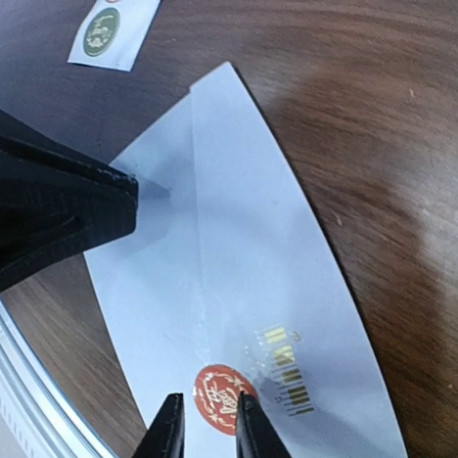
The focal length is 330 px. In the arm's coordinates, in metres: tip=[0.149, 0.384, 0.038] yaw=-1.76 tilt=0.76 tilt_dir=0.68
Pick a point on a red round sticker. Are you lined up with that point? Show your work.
Red round sticker: pixel (220, 384)
Where the gripper would land if lowered straight down: (249, 384)
Error right in the picture: about -0.012 m
Error up in the picture: about -0.002 m
Picture right, in the arm's axes = (cos(yaw), sin(yaw)) = (cos(-1.76), sin(-1.76)) = (-0.188, -0.982)
Picture up, in the arm's axes = (-sin(yaw), cos(yaw)) = (0.982, -0.188)
Move = error right * picture right + error up * picture up = -0.012 * (-0.188, -0.982) + (-0.002) * (0.982, -0.188) = (0.000, 0.012) m
New position = tip + move = (0.149, 0.384) + (0.000, 0.012) = (0.149, 0.396) m
Length of the move = sqrt(0.000^2 + 0.012^2) = 0.012 m
Lined up (within 0.02 m)? 0.012 < 0.02, so yes
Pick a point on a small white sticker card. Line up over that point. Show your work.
Small white sticker card: pixel (114, 29)
Where the gripper would land if lowered straight down: (249, 384)
Error right in the picture: about -0.075 m
Error up in the picture: about 0.175 m
Picture right, in the arm's axes = (cos(yaw), sin(yaw)) = (cos(-1.76), sin(-1.76)) = (-0.188, -0.982)
Picture up, in the arm's axes = (-sin(yaw), cos(yaw)) = (0.982, -0.188)
Move = error right * picture right + error up * picture up = -0.075 * (-0.188, -0.982) + 0.175 * (0.982, -0.188) = (0.186, 0.041) m
New position = tip + move = (0.149, 0.384) + (0.186, 0.041) = (0.335, 0.425) m
Length of the move = sqrt(0.186^2 + 0.041^2) = 0.190 m
Lined up already (within 0.02 m)? 0.190 >= 0.02, so no
